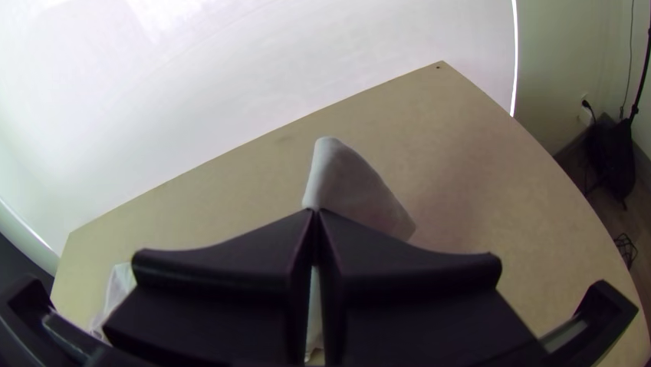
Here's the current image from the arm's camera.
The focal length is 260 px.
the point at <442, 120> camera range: 32.2 cm
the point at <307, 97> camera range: 46.0 cm
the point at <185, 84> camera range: 39.3 cm
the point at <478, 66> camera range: 47.7 cm
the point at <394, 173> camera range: 30.5 cm
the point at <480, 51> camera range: 45.0 cm
